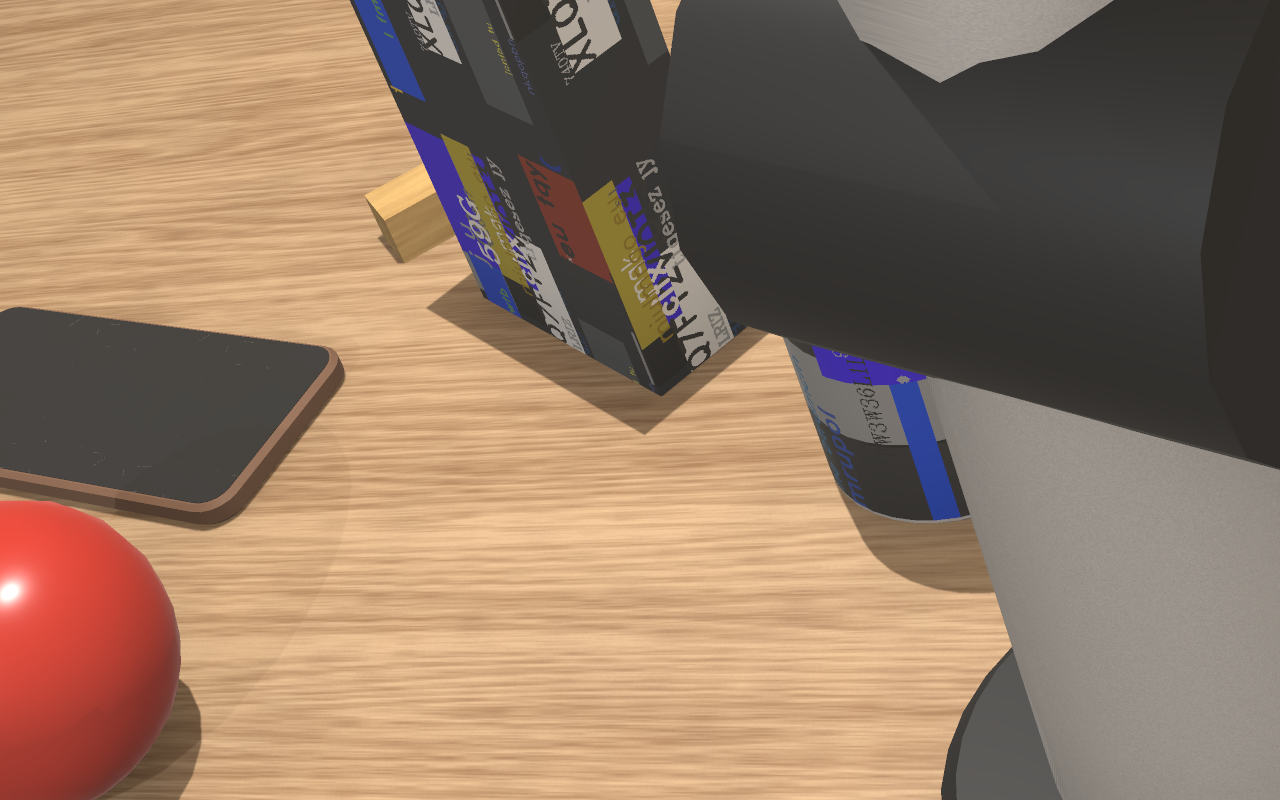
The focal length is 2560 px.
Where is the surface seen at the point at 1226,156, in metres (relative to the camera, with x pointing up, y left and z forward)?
(0.033, -0.080, 0.347)

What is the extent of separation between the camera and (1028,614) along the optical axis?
45.4 cm

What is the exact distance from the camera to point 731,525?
65.2 cm

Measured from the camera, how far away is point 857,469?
624 millimetres

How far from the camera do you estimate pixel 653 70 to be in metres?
0.655

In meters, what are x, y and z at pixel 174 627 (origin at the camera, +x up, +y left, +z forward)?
(-0.057, 0.116, 0.640)

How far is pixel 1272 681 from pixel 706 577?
0.712 ft

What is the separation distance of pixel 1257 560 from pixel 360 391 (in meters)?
0.367

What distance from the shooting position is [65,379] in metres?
0.781

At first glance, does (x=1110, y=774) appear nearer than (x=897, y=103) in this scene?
No

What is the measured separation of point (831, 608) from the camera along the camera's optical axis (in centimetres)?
61.9

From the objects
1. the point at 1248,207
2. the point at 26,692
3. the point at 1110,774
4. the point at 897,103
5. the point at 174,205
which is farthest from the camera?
the point at 174,205

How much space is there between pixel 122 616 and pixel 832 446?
177 mm

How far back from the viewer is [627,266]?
67.4 cm

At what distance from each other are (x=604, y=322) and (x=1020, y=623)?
10.12 inches

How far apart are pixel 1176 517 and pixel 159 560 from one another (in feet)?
1.215

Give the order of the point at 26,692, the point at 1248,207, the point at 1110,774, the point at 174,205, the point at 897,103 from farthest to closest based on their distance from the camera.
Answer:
the point at 174,205 → the point at 26,692 → the point at 1110,774 → the point at 897,103 → the point at 1248,207

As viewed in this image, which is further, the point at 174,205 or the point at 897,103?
the point at 174,205

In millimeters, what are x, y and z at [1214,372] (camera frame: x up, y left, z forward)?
(4, -80, 359)

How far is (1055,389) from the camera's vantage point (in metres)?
0.387

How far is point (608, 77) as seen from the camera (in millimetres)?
647

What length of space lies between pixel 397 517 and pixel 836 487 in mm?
125
